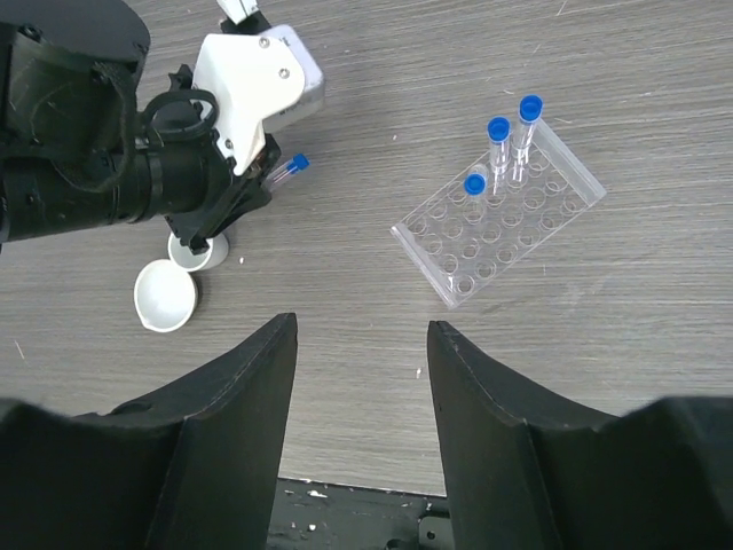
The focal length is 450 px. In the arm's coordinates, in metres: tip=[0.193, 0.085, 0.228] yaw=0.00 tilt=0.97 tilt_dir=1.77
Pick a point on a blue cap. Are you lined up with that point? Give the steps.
Blue cap: at (530, 105)
Where the gripper would land if lowered vertically: (442, 316)
Offset right in the image ≈ 0.065 m
Offset up in the image ≈ 0.125 m
Image right, in the arm's axes = (cos(yaw), sin(yaw)) = (cos(0.00), sin(0.00)) = (1.000, 0.000)
Image up, in the arm's axes = (-sin(yaw), cos(yaw)) = (0.000, 1.000)
Move = offset right × image right + offset up × image up = 0.065 × (1.000, 0.000) + 0.125 × (0.000, 1.000) = (0.065, 0.125) m
Target = tip + move = (0.193, 0.085) + (0.065, 0.125) = (0.258, 0.210) m
Distance to move = √(0.065² + 0.125²) = 0.141 m
Lined up (within 0.02 m)? 0.141 ≥ 0.02, so no
